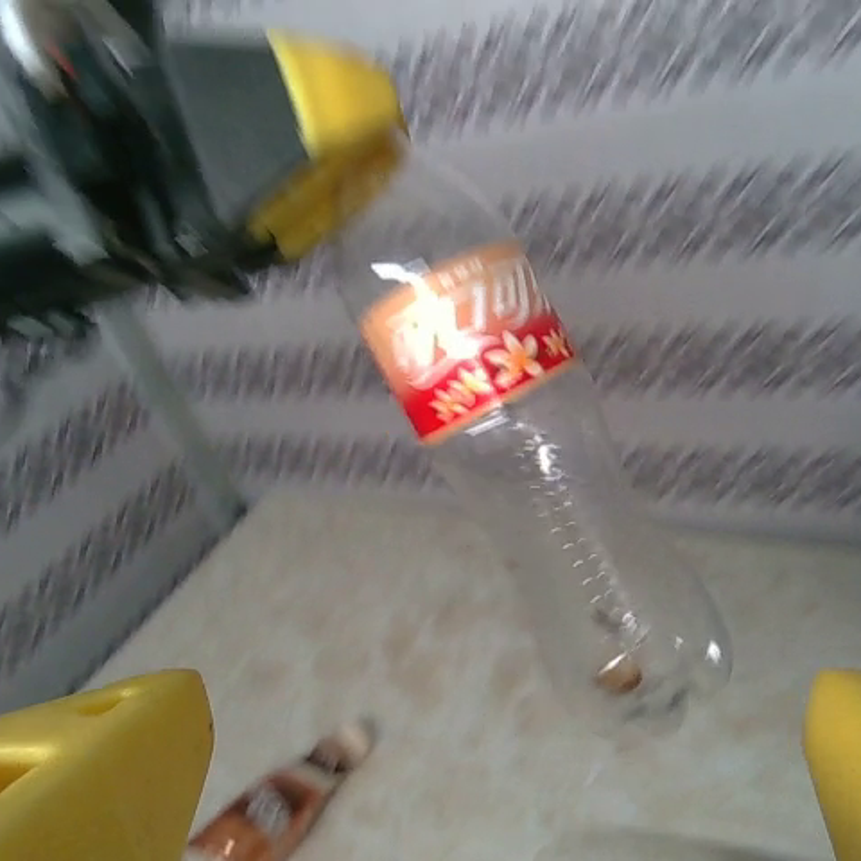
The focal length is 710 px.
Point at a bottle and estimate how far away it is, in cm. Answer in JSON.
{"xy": [465, 336], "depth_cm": 21.1}
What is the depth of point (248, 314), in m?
0.826
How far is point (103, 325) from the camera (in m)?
0.870
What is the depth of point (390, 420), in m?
0.844
